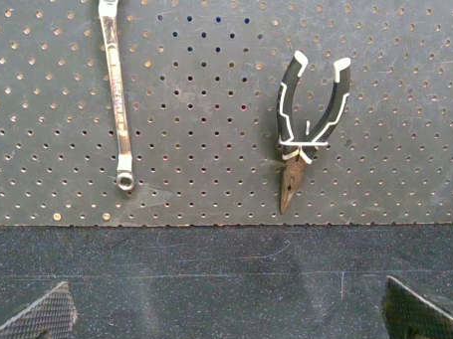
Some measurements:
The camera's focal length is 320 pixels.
L/R offset to the pegboard near 426,149 from the tips?
[A] right by 203 mm [B] left by 203 mm
[A]

Relative to the gripper's current aim, how far over and up or down is the wrench near 118,99?
[A] right by 109 mm and up by 7 mm [B] left by 109 mm and up by 7 mm
[B]

How far off is the pegboard near 426,149 from whoever took this picture?
[A] 341 mm [B] 201 mm
[A]

What distance is the wrench near 118,99 from the camera at?
[A] 153 mm [B] 299 mm
[B]

